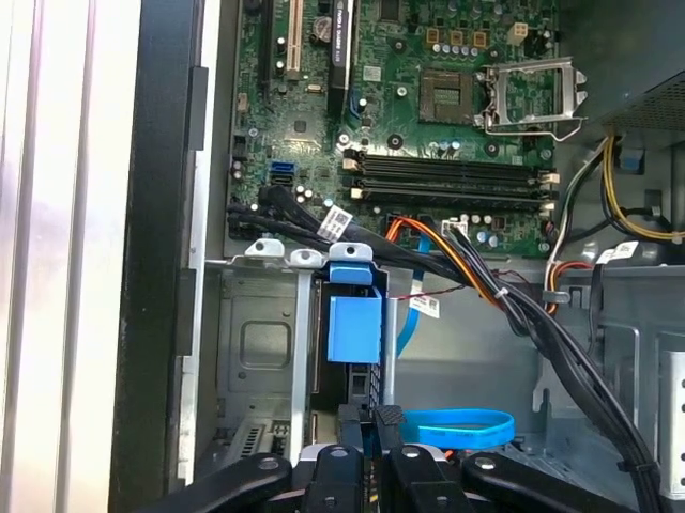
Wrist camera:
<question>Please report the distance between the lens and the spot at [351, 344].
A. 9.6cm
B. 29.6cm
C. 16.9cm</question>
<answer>C. 16.9cm</answer>
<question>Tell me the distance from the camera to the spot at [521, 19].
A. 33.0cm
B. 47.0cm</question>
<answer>A. 33.0cm</answer>
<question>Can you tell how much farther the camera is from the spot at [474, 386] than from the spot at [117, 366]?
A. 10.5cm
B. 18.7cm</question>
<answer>B. 18.7cm</answer>
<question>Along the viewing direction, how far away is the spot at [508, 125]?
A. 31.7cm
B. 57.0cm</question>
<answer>A. 31.7cm</answer>
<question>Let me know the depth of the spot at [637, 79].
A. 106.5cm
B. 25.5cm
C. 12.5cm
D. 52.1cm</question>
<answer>B. 25.5cm</answer>
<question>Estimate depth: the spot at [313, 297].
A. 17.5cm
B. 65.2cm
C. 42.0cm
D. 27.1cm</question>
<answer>A. 17.5cm</answer>
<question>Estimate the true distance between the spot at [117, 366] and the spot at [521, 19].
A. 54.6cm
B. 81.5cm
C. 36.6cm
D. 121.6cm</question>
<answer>C. 36.6cm</answer>
